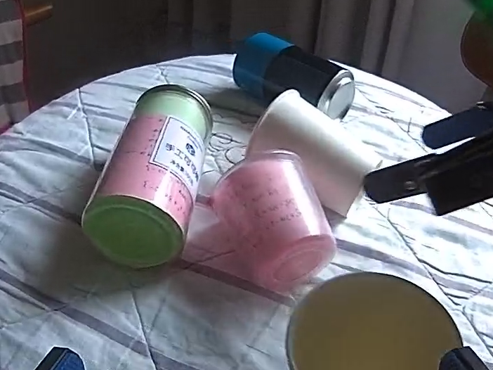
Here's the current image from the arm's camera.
If the pink plastic cup located at (266, 200) shifted slightly right in the frame, would the horizontal distance between the pink plastic cup located at (266, 200) and the white paper cup located at (367, 336) shrink? -> yes
If the white paper cup located at (367, 336) were mistakenly moved to exactly where the pink plastic cup located at (266, 200) is, would it shift to the right or left? -> left
Taking the top-left corner as the origin, which would have the minimum y pixel coordinate, the pink plastic cup located at (266, 200) or the white paper cup located at (367, 336)? -> the pink plastic cup
